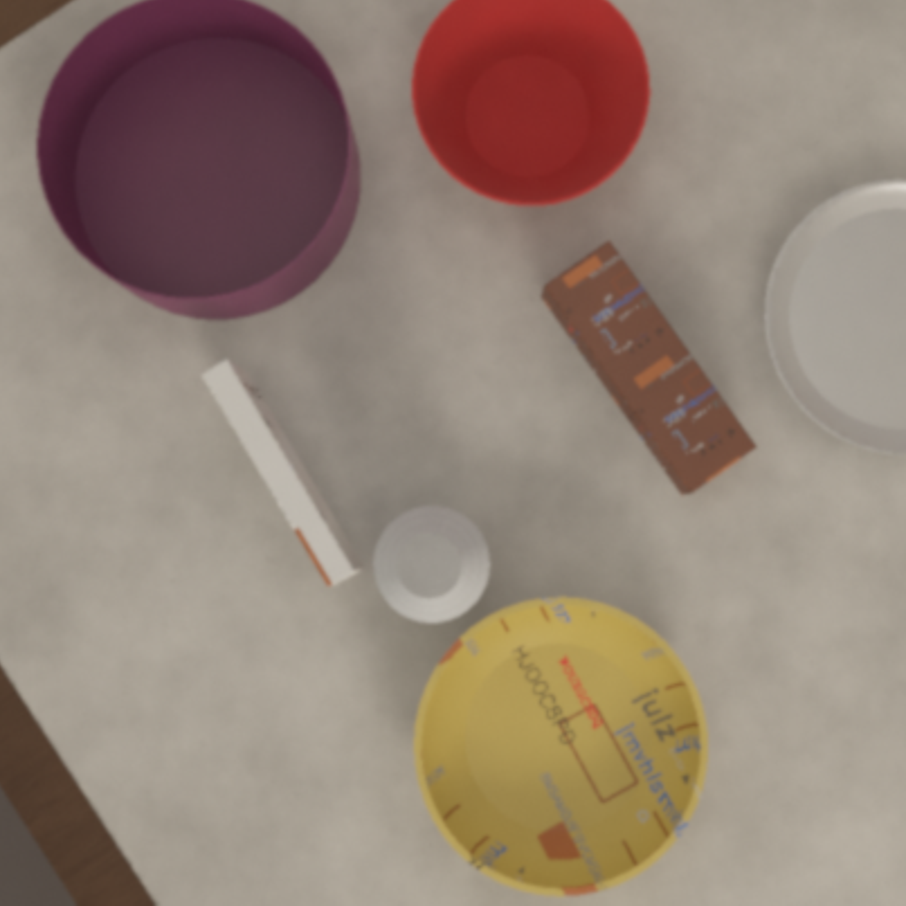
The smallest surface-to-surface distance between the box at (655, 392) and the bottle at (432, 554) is 10.0 cm.
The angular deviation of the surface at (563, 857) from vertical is 43 degrees.
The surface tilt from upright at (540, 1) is 22 degrees.
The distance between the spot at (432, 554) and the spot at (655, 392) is 16.6 cm.
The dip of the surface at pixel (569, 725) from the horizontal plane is 0 degrees.
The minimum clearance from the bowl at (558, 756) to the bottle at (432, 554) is 1.0 cm.
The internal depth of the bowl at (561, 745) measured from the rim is 3.6 cm.
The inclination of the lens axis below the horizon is 87 degrees.
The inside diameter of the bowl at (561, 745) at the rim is 14.2 cm.
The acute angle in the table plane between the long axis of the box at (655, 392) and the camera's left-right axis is 55 degrees.
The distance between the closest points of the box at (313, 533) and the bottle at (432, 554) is 1.0 cm.
